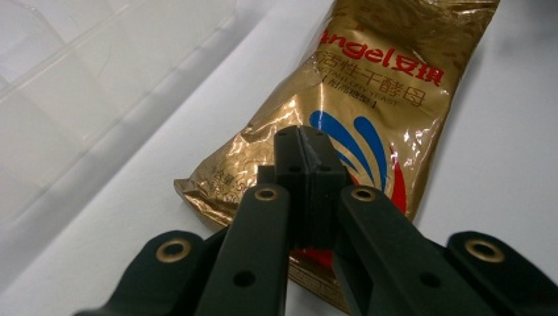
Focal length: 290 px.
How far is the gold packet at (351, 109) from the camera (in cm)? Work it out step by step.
True size ≈ 7.1 cm
Endpoints: (301, 64), (427, 176)
Size in pixels = √((427 - 301)² + (176 - 64)²) = 169 px
Distance = focal length × true size / size in pixels = 290 × 7.1 / 169 = 12.2 cm
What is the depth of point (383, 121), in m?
0.114
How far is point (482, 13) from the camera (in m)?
0.155
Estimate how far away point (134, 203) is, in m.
0.132
